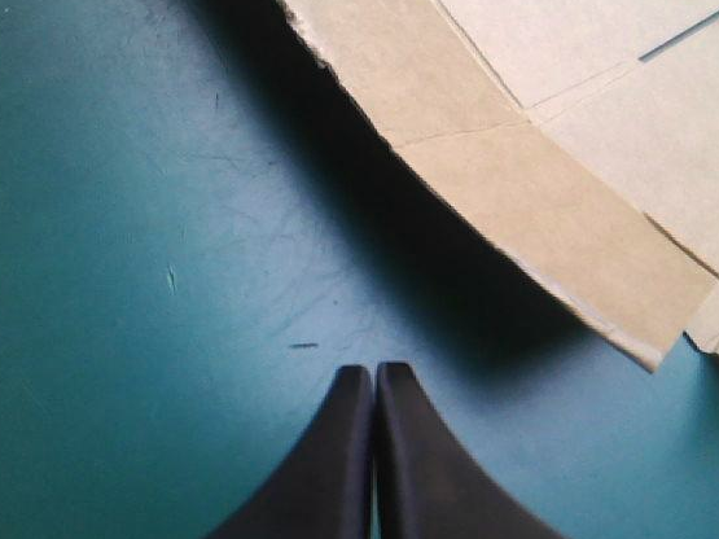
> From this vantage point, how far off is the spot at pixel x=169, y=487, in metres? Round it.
0.20 metres
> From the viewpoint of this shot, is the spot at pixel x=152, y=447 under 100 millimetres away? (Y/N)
N
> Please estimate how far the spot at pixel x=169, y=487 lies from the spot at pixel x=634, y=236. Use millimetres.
167 millimetres
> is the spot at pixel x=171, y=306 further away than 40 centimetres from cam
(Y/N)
N
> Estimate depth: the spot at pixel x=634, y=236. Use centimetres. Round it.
21 centimetres
